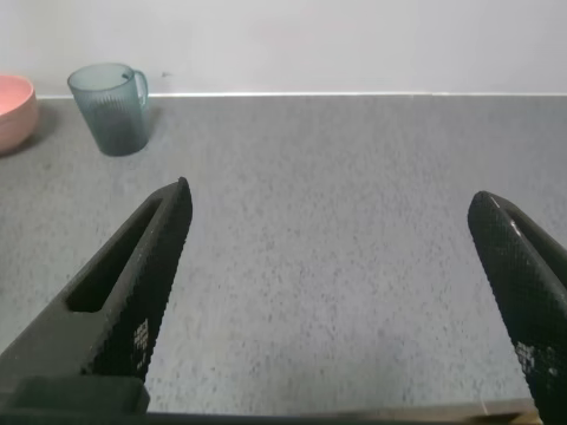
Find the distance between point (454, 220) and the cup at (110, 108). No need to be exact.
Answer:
47 cm
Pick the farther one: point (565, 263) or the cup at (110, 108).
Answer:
the cup at (110, 108)
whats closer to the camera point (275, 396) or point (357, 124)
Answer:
point (275, 396)
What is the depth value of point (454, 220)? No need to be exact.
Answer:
48 cm
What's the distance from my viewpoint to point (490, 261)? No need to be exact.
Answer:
11 cm
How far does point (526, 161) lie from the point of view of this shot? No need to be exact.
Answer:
58 cm
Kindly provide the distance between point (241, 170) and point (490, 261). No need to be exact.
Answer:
47 cm
